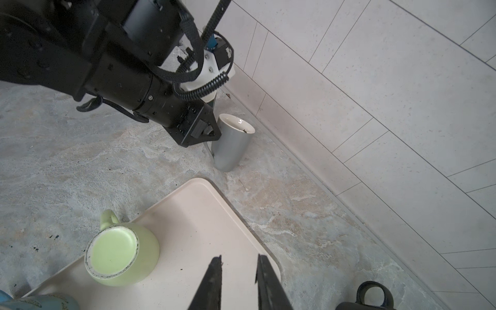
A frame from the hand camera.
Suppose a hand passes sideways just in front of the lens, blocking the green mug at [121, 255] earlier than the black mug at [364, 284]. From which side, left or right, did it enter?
Left
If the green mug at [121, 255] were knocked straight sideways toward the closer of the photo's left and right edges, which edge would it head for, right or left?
Left
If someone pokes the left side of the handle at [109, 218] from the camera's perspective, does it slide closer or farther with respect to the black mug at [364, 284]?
Closer
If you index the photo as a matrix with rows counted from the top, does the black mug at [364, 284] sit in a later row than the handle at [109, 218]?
Yes
